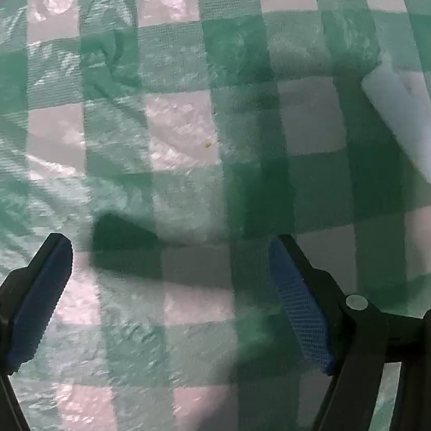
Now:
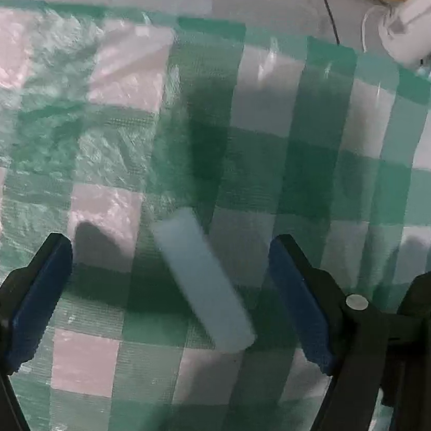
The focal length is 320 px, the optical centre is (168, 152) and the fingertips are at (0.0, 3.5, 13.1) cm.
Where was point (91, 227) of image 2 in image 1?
[304, 116]
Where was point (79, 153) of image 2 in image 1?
[271, 56]
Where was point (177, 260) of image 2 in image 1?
[387, 110]
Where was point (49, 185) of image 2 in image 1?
[255, 91]
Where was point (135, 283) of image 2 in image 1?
[352, 154]
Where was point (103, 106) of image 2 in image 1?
[273, 14]
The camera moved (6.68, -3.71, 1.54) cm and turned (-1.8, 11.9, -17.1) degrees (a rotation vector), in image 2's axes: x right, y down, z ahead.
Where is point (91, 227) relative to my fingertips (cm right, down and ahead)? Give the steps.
Match in image 1: (304, 116)
Lens distortion: too large to triangulate
Depth by eye ≈ 12.8 cm
Right of the camera ≈ -3.2 cm
Down from the camera ≈ 3.2 cm
From the fingertips = (right, down, depth) - fingertips = (-3.2, 3.2, 12.8) - (0.0, 3.5, 13.1) = (-3.2, -0.3, -0.3) cm
Between the fingers? maybe
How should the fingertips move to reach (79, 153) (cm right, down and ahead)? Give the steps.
Match in image 1: (271, 56)
Lens distortion: too large to triangulate
Depth by eye ≈ 12.8 cm
Right of the camera = (x - centre x) × depth / focal length = (79 - 168) × 12.8 / 320 = -3.6 cm
Down from the camera = (y - centre y) × depth / focal length = (153 - 152) × 12.8 / 320 = 0.0 cm
From the fingertips = (right, down, depth) - fingertips = (-3.6, 0.0, 12.8) - (0.0, 3.5, 13.1) = (-3.6, -3.5, -0.3) cm
Between the fingers? no
